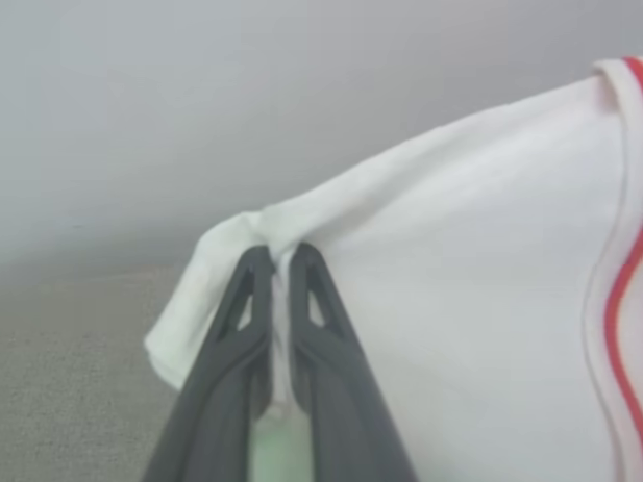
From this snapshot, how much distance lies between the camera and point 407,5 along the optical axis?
0.393 m

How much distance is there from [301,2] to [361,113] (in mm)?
114

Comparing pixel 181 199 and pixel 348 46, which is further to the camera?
pixel 181 199

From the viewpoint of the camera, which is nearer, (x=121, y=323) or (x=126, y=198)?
(x=121, y=323)

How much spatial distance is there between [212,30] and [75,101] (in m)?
0.148

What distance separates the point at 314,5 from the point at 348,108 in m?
0.098

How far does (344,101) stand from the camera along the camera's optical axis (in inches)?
17.85

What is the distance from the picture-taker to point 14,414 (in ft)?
1.062

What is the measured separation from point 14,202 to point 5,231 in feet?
0.178

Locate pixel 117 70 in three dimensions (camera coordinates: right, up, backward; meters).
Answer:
(-0.175, 0.147, -0.427)

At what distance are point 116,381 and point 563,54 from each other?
0.429m

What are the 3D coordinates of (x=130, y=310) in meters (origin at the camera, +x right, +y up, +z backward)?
(-0.145, -0.053, -0.385)

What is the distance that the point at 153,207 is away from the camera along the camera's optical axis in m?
0.543

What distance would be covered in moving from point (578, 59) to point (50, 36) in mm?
440

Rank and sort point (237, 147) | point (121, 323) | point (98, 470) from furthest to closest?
1. point (237, 147)
2. point (121, 323)
3. point (98, 470)

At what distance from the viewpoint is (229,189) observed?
526 mm

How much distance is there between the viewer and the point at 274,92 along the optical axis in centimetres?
44.6

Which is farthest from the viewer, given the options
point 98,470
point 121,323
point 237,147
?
point 237,147

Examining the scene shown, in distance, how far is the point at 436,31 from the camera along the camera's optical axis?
1.340ft

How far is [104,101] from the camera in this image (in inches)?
17.68

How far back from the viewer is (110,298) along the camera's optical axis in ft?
1.294

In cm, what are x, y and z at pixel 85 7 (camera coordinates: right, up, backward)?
(-18.6, 18.4, -38.7)
